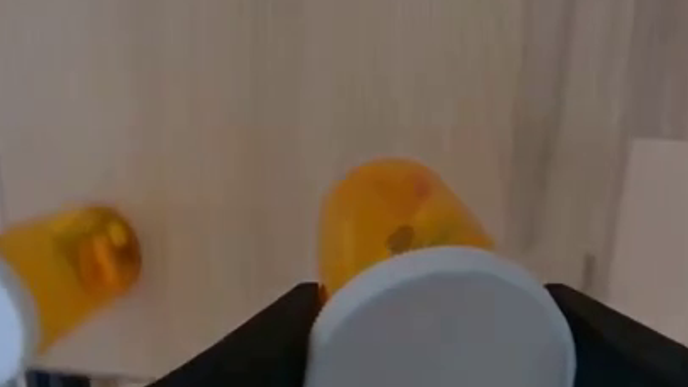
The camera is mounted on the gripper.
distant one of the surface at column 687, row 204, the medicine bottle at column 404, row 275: the surface at column 687, row 204
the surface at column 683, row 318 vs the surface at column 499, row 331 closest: the surface at column 499, row 331
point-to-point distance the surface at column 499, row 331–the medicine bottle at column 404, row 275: 1.7 cm
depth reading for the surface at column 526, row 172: 22.7 cm
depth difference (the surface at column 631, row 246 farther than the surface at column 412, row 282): 14.4 cm
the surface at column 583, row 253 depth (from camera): 23.0 cm
